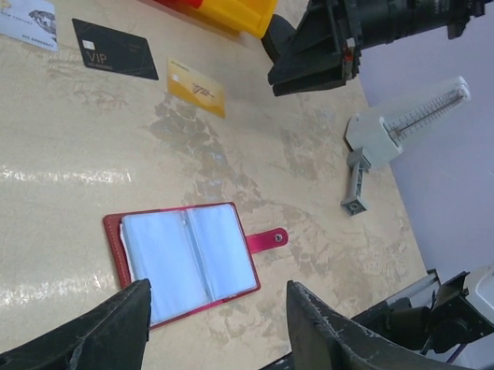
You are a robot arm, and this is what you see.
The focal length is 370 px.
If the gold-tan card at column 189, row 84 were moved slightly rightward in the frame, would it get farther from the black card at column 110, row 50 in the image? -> Yes.
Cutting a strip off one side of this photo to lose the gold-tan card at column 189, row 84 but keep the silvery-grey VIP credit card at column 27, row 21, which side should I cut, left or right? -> Right.
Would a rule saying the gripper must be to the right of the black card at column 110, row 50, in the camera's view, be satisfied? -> Yes.
